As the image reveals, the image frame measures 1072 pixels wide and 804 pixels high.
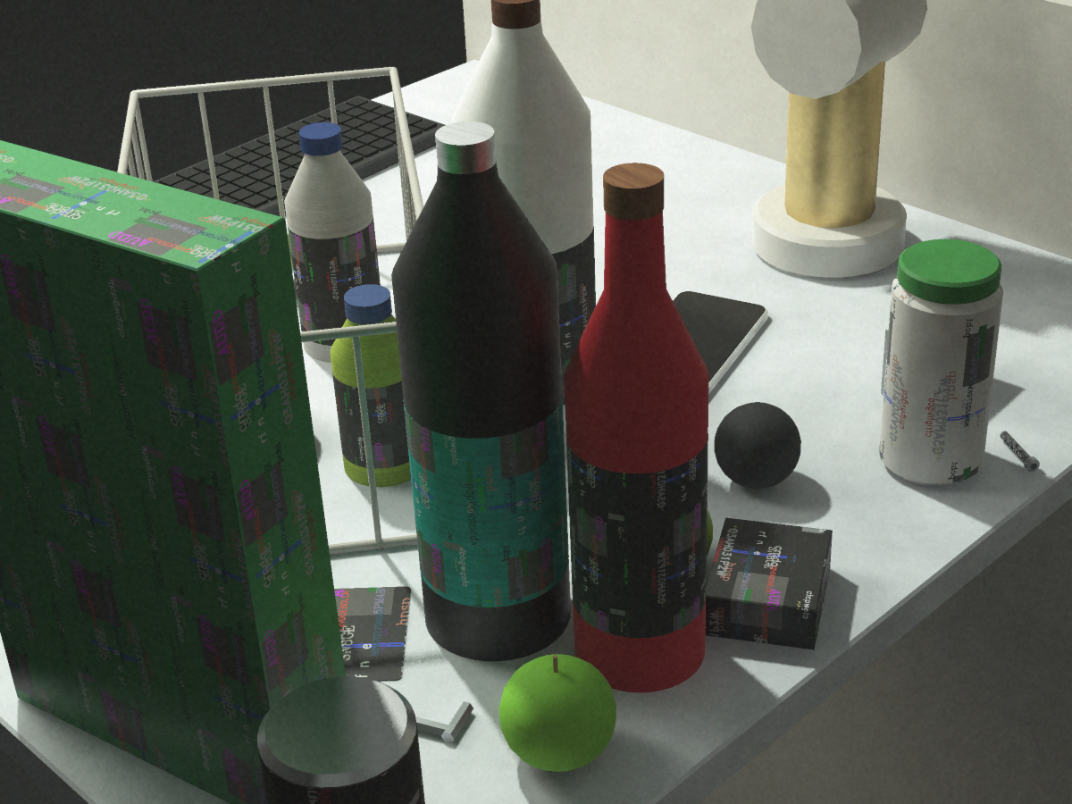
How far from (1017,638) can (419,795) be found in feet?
3.060

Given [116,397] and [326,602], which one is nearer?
[116,397]

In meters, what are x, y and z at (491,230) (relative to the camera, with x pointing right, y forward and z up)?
(-0.022, 0.872, 0.087)

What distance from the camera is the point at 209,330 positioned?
28.71 inches

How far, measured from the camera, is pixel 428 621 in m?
1.014

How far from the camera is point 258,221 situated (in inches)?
29.50

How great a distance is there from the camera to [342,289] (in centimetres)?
126.1

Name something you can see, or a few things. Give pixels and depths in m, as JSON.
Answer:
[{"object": "bolt", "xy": [1020, 452], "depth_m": 1.143}, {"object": "card", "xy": [373, 631], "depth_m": 1.022}]

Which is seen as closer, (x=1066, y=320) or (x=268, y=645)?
(x=268, y=645)

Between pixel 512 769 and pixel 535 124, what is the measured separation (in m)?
0.389

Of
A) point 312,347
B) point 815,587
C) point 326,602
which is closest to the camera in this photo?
point 326,602

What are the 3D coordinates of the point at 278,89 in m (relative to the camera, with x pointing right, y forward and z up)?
(-0.649, 4.319, 0.786)

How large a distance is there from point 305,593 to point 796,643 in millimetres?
307

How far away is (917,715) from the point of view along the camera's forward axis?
68.37 inches

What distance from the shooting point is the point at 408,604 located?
1043 millimetres

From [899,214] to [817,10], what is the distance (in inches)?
7.96

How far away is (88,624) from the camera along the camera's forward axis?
2.955ft

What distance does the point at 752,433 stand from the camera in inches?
43.20
